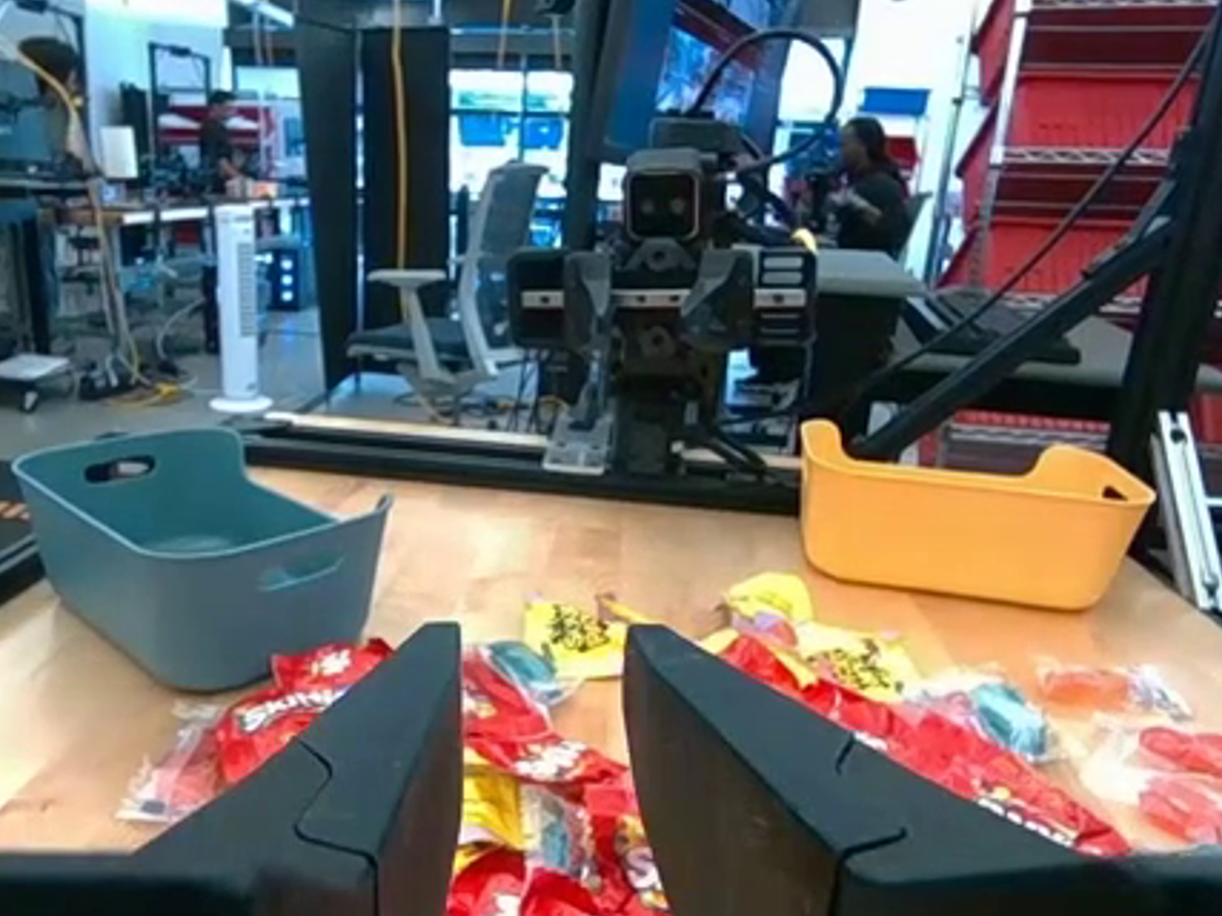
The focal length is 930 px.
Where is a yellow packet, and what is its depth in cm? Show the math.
Position in the image: (859, 659)
Edges: (800, 651), (917, 677)
Span in pixels = sqrt((917 - 800)**2 + (677 - 651)**2) = 120 px
Physical span ~ 5.9 cm
Distance from the camera = focal length * physical span / span in pixels = 930 * 5.9 / 120 = 45.7 cm
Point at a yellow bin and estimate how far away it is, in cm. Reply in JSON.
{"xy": [994, 536], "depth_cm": 57.2}
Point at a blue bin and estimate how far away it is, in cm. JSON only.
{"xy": [218, 576], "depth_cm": 41.5}
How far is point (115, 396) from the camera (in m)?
4.185
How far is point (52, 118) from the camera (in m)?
4.061
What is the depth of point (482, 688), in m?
0.444
